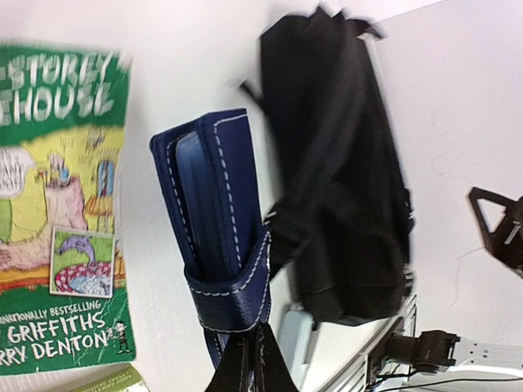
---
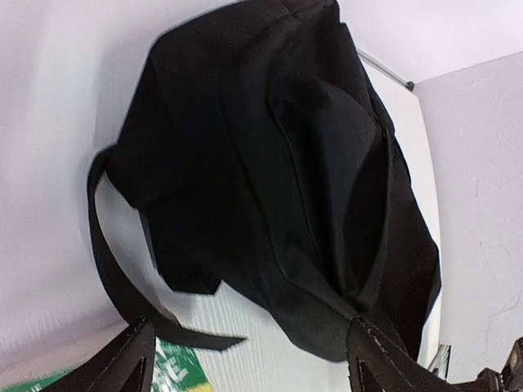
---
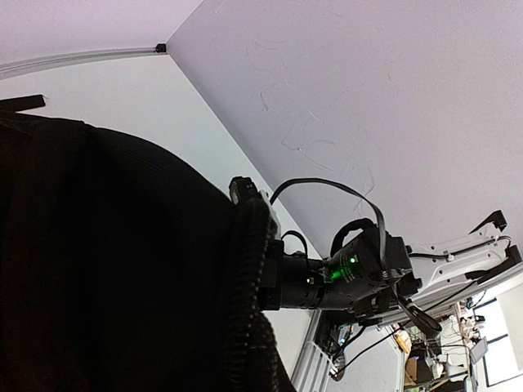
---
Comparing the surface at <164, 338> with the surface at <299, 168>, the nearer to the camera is the surface at <164, 338>.
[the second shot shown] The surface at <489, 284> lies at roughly 51 centimetres from the camera.
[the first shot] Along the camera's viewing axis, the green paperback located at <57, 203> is 13 centimetres out.
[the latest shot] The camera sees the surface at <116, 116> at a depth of 43 centimetres.
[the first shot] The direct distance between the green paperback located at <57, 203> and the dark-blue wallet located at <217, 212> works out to 11 centimetres.
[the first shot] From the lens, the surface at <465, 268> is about 52 centimetres away.
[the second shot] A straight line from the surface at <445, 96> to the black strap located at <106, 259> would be 78 centimetres long.
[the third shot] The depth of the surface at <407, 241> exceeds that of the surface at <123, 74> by 15 centimetres.
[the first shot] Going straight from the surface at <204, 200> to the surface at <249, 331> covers 5 centimetres.
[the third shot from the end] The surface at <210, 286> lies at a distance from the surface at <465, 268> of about 70 centimetres.
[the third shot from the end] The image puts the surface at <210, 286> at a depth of 8 centimetres.
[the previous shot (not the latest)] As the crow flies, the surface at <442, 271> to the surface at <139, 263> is 74 centimetres.
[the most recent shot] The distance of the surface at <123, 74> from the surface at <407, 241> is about 78 centimetres.
